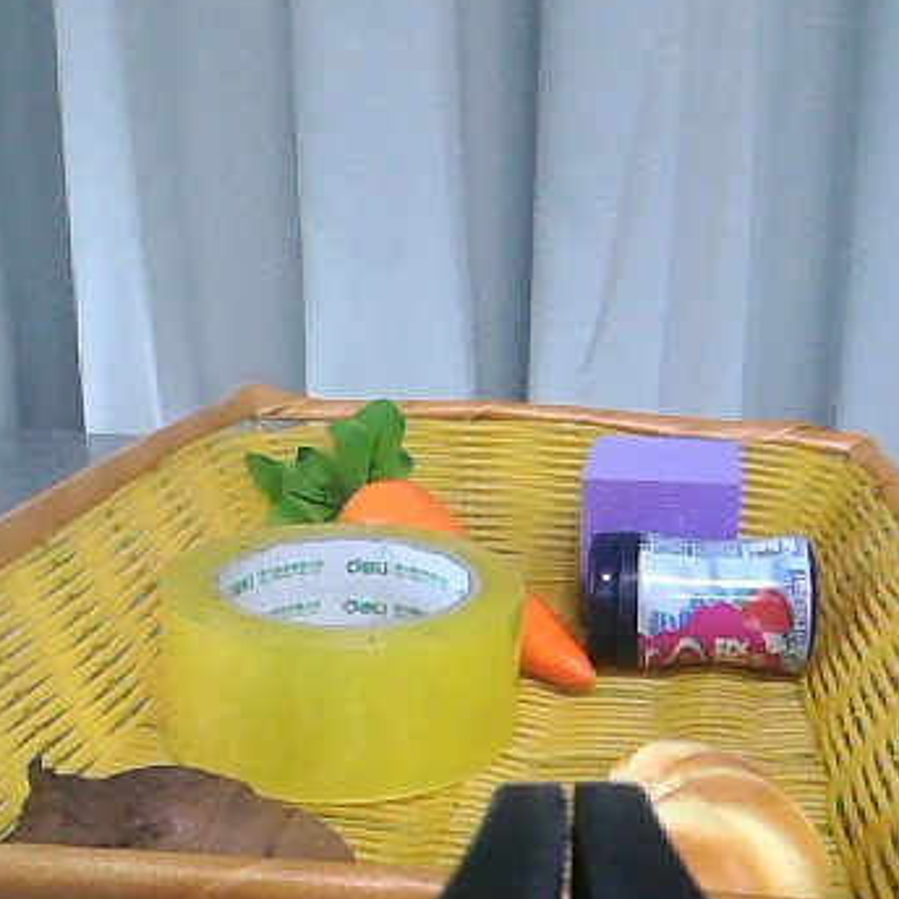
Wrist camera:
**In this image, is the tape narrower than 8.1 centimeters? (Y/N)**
N

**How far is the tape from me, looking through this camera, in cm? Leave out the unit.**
35.0

